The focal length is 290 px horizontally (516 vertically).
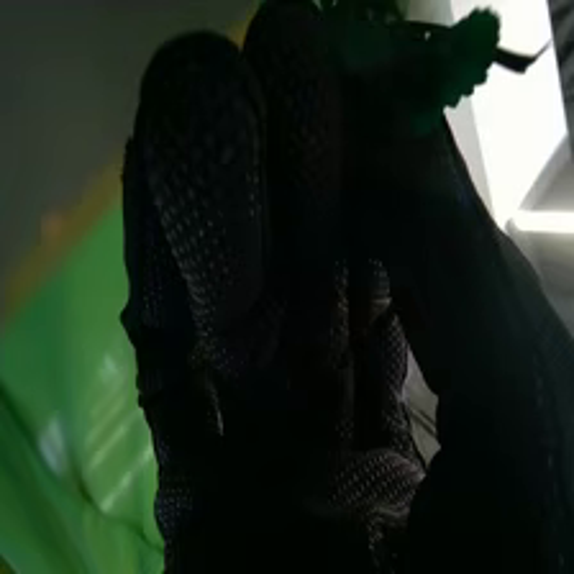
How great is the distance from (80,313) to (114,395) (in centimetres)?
22.7

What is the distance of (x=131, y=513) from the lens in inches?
49.07

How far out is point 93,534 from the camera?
119.1cm

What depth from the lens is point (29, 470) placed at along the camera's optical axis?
1104mm

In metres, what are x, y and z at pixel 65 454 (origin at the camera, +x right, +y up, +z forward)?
(-0.896, -0.382, 1.145)

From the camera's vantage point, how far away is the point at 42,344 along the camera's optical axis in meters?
1.107

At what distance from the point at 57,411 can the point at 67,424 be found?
4.6cm

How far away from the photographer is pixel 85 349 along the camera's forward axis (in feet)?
3.785

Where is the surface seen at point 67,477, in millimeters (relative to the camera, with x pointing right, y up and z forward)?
(-891, -436, 1151)

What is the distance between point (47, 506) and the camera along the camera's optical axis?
3.700ft

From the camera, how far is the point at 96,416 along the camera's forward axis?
1.180 metres

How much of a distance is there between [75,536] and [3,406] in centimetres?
38.8

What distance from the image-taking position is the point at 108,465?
47.51 inches

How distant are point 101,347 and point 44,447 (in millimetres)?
288
